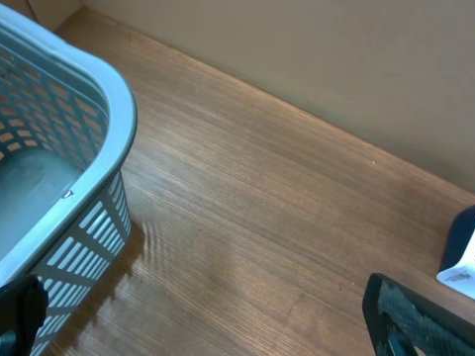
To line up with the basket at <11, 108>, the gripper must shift left.
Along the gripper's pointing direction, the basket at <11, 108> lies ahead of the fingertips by 34cm.
